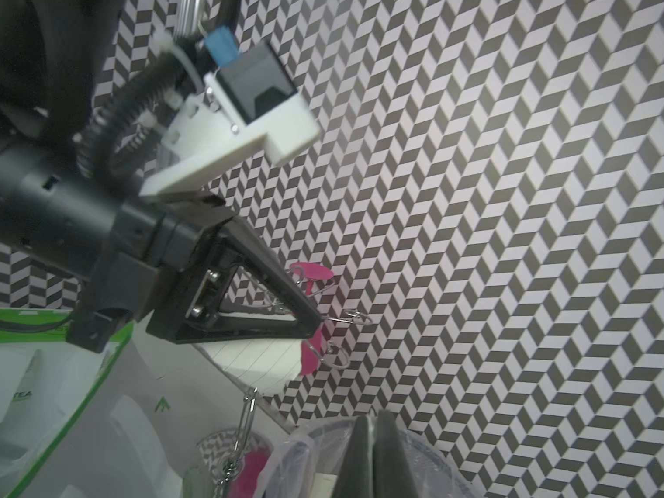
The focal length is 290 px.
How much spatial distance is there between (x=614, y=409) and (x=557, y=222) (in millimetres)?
228

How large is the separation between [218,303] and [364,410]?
42.4 centimetres

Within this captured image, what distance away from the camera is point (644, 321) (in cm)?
31.2

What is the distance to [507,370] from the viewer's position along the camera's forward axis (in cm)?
38.8

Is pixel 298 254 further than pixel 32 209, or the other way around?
pixel 298 254

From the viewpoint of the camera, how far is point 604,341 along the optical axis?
33.2cm

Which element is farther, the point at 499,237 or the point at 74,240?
the point at 499,237

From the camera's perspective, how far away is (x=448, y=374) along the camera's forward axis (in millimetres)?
429

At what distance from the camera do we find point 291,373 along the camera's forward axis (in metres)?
0.190

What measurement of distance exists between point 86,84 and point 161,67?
0.134 ft

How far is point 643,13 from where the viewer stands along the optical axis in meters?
0.315

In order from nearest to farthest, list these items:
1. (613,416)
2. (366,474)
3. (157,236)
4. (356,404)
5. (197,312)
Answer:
(366,474)
(157,236)
(197,312)
(613,416)
(356,404)

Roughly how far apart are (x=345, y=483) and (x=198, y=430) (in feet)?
2.002

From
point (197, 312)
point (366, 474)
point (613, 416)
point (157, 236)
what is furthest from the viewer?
point (613, 416)

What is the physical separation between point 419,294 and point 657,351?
0.282 meters

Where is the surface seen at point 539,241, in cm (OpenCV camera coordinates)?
(27.5, -0.9, 36.8)

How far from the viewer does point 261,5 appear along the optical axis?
0.588m

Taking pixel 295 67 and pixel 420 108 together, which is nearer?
pixel 420 108

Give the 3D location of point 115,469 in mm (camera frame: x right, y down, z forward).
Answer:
(-200, 192, 281)

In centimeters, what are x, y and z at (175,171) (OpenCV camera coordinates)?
(-7.2, -3.3, 14.4)

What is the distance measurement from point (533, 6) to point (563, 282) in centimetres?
33.3

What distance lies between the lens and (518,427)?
38.1cm

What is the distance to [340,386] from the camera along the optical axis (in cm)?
52.8
